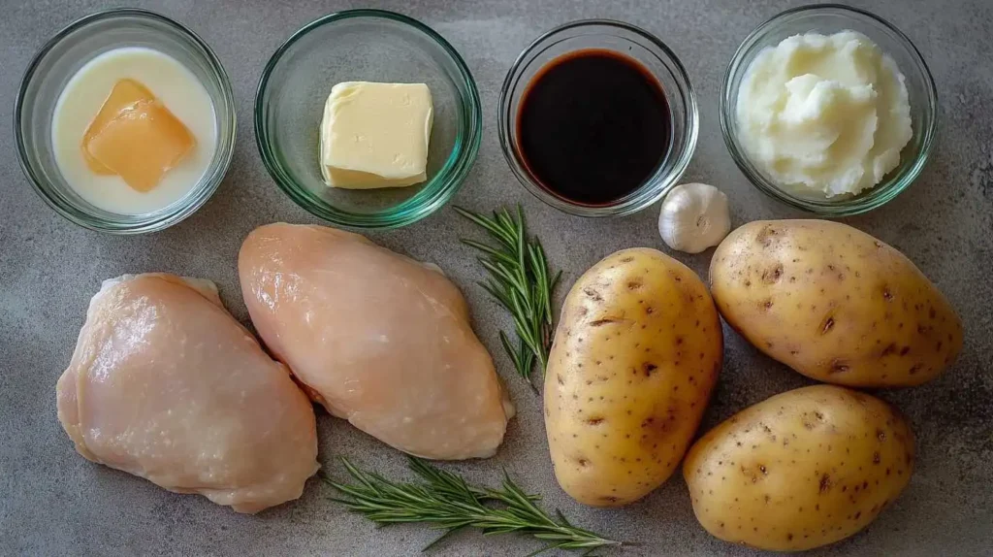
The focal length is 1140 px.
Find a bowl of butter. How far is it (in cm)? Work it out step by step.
Location: (368, 119)
Edge pixels: (259, 81), (473, 157)
Apparent span = √((473 − 259)² + (157 − 81)²) = 227 px
True span ≈ 10.5 cm
Distance from the camera = focal length × true span / apparent span = 1140 × 10.5 / 227 = 52.7 cm
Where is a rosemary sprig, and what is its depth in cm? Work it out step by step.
Location: (459, 507)
Edge pixels: (325, 480), (620, 543)
Apparent span = √((620 − 325)² + (543 − 480)²) = 302 px
True span ≈ 13.7 cm
Distance from the camera = focal length × true span / apparent span = 1140 × 13.7 / 302 = 51.7 cm
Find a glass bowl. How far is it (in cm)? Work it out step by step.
Location: (68, 65)
Edge pixels: (55, 210), (171, 20)
Apparent span = √((171 − 55)² + (210 − 20)²) = 223 px
True span ≈ 10.0 cm
Distance from the camera = focal length × true span / apparent span = 1140 × 10.0 / 223 = 51.1 cm
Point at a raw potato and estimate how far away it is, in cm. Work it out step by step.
Location: (628, 376)
Edge pixels: (596, 505), (660, 252)
Apparent span = √((660 − 596)² + (505 − 252)²) = 261 px
True span ≈ 10.9 cm
Distance from the camera = focal length × true span / apparent span = 1140 × 10.9 / 261 = 47.6 cm
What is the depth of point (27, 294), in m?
0.536
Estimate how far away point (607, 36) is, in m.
0.528
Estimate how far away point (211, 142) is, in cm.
51.9
